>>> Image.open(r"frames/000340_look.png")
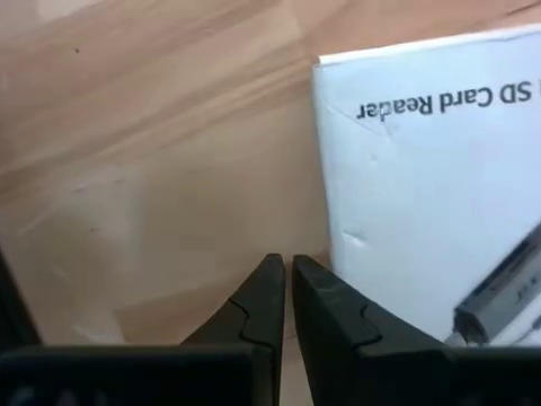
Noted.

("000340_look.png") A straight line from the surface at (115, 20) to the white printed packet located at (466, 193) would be 0.112m long.
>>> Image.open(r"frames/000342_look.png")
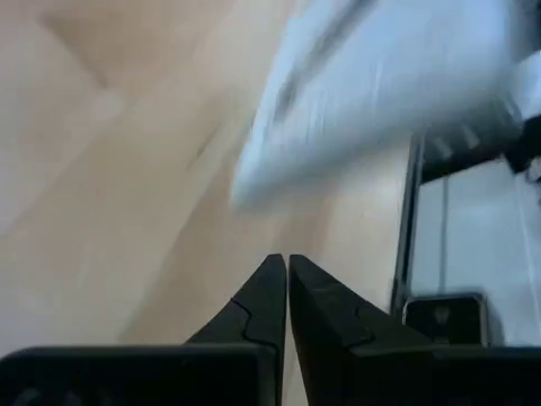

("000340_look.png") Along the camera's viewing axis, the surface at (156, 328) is 0.122m out.
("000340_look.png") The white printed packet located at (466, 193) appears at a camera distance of 0.107m.
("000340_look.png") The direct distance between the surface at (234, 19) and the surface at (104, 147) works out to 0.054m.
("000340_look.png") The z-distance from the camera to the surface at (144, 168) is 0.111m.
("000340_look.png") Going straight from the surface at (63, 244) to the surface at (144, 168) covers 0.038m.
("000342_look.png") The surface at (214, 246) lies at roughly 0.153m from the camera.
